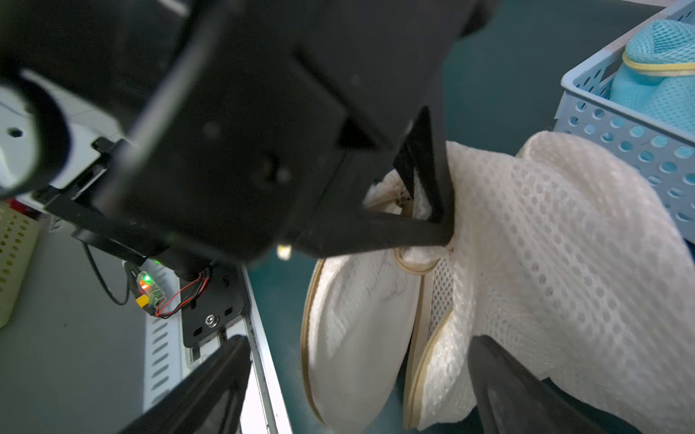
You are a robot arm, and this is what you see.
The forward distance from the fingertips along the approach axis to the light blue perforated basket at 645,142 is 16 cm.
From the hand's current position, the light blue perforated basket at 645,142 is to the right.
